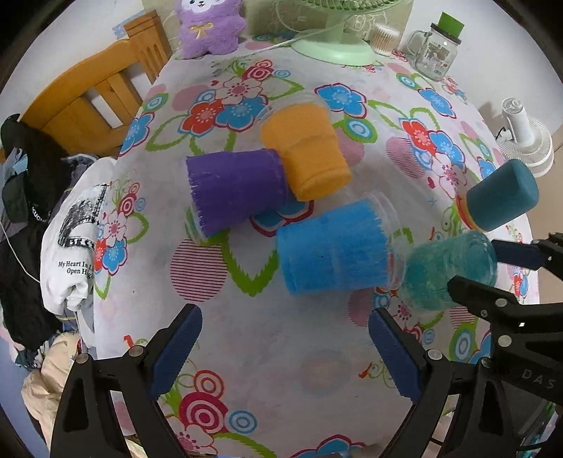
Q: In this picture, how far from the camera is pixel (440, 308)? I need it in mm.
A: 140 millimetres.
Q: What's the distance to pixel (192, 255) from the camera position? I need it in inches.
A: 7.4 inches.
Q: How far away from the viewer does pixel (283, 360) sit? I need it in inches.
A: 6.6 inches.
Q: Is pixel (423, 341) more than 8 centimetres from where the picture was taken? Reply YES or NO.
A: YES.
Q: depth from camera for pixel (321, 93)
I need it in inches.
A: 9.7 inches.
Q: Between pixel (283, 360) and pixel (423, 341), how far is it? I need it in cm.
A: 14.1 centimetres.
